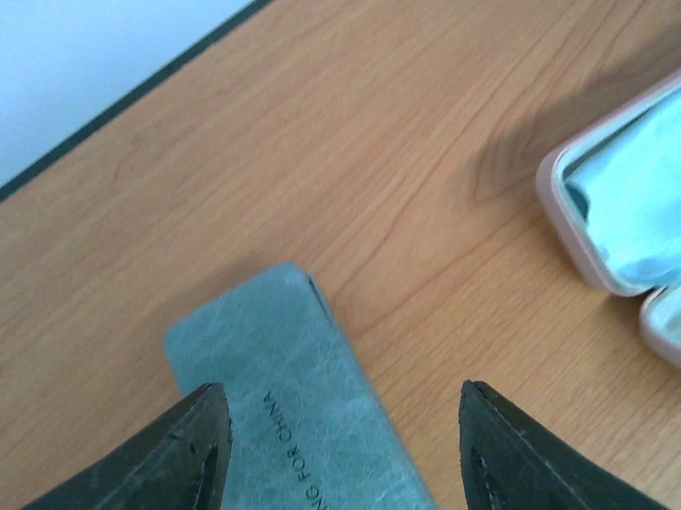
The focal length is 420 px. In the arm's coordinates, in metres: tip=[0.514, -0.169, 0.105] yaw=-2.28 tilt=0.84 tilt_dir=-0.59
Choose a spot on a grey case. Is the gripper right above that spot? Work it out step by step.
Grey case: at (317, 445)
Going straight down, the gripper lands at: (366, 416)
Offset right in the image ≈ -0.018 m
Offset up in the image ≈ -0.010 m
Image right, in the arm's axes = (cos(yaw), sin(yaw)) = (cos(-2.28), sin(-2.28)) = (-0.651, -0.759)
Image up, in the arm's axes = (-sin(yaw), cos(yaw)) = (0.759, -0.651)
Move = offset right × image right + offset up × image up = -0.018 × (-0.651, -0.759) + (-0.010) × (0.759, -0.651) = (0.004, 0.020) m
Goal = tip + move = (0.514, -0.169) + (0.004, 0.020) = (0.518, -0.149) m
Length of the move = √(0.004² + 0.020²) = 0.02040 m
Lined up (within 0.02 m)? 0.02040 ≥ 0.02, so no
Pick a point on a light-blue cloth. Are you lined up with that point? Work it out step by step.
Light-blue cloth: at (630, 180)
Going straight down, the gripper lands at: (366, 416)
Offset right in the image ≈ 0.113 m
Offset up in the image ≈ 0.092 m
Image right, in the arm's axes = (cos(yaw), sin(yaw)) = (cos(-2.28), sin(-2.28)) = (-0.651, -0.759)
Image up, in the arm's axes = (-sin(yaw), cos(yaw)) = (0.759, -0.651)
Move = offset right × image right + offset up × image up = 0.113 × (-0.651, -0.759) + 0.092 × (0.759, -0.651) = (-0.004, -0.146) m
Goal = tip + move = (0.514, -0.169) + (-0.004, -0.146) = (0.510, -0.315) m
Length of the move = √((-0.004)² + (-0.146)²) = 0.146 m
Lined up (within 0.02 m)? 0.146 ≥ 0.02, so no
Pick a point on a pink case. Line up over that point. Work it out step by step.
Pink case: at (661, 310)
Going straight down, the gripper lands at: (366, 416)
Offset right in the image ≈ 0.120 m
Offset up in the image ≈ 0.040 m
Image right, in the arm's axes = (cos(yaw), sin(yaw)) = (cos(-2.28), sin(-2.28)) = (-0.651, -0.759)
Image up, in the arm's axes = (-sin(yaw), cos(yaw)) = (0.759, -0.651)
Move = offset right × image right + offset up × image up = 0.120 × (-0.651, -0.759) + 0.040 × (0.759, -0.651) = (-0.048, -0.117) m
Goal = tip + move = (0.514, -0.169) + (-0.048, -0.117) = (0.466, -0.286) m
Length of the move = √((-0.048)² + (-0.117)²) = 0.126 m
Lined up to begin with (within 0.02 m)? 0.126 ≥ 0.02, so no
